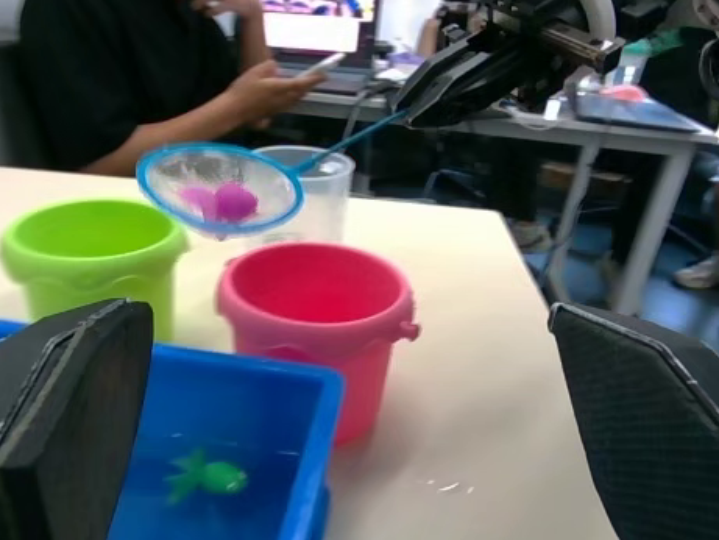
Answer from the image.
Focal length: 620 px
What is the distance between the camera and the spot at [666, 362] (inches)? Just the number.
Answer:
2.9
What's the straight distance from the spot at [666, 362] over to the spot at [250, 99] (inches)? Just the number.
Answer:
35.1
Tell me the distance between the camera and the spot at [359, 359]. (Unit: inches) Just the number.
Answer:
13.4
